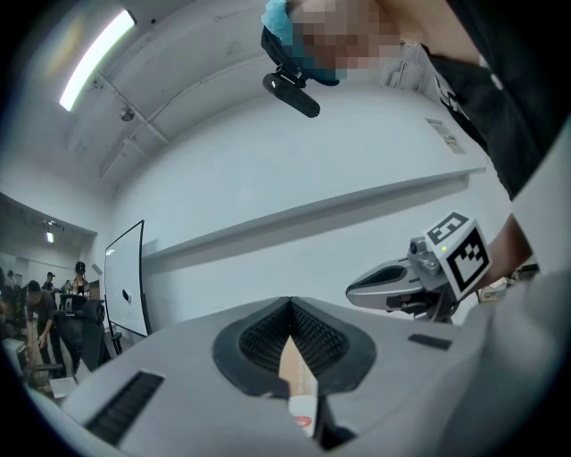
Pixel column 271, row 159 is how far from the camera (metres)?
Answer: It's about 0.869 m away.
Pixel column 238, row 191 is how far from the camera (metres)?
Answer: It's about 0.841 m away.
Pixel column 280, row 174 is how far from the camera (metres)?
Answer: It's about 0.823 m away.
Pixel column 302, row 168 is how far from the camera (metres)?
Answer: It's about 0.811 m away.
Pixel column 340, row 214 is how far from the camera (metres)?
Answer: It's about 0.828 m away.
